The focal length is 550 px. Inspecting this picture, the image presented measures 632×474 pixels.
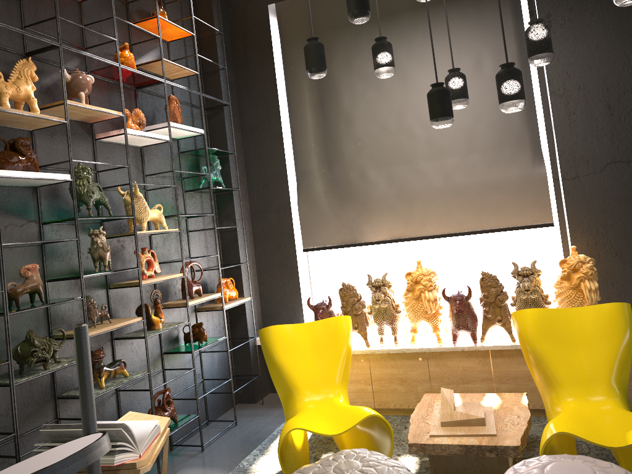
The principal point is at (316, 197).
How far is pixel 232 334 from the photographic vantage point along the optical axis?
16.5 ft

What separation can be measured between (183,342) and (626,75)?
3925 mm

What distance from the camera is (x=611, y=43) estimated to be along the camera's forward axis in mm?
4043

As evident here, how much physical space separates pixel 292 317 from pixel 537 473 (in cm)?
309

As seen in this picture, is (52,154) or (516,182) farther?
(516,182)

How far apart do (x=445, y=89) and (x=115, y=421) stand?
241 cm

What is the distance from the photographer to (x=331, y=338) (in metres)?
3.71

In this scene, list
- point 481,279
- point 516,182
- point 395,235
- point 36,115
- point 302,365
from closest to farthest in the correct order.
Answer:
point 36,115, point 302,365, point 481,279, point 516,182, point 395,235

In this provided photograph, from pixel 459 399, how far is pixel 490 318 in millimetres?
675

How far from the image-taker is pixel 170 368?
163 inches

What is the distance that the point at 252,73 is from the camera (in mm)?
5315

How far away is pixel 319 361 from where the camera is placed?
3.67m

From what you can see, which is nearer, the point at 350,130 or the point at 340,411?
the point at 340,411

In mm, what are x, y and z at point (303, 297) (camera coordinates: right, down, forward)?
(-119, 946, 5146)

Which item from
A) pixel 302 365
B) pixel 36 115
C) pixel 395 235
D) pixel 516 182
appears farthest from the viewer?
pixel 395 235

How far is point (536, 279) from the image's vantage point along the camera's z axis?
385 centimetres

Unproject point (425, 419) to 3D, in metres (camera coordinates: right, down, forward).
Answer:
(0.65, 1.32, 3.24)

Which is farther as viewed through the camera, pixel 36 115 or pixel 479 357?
pixel 479 357

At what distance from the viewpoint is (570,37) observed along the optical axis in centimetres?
414

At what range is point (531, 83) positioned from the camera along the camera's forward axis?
4.47 m

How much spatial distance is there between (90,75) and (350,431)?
2.87 meters

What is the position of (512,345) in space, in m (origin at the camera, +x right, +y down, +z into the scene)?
(1.39, 1.04, 3.85)

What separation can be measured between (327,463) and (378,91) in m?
3.20
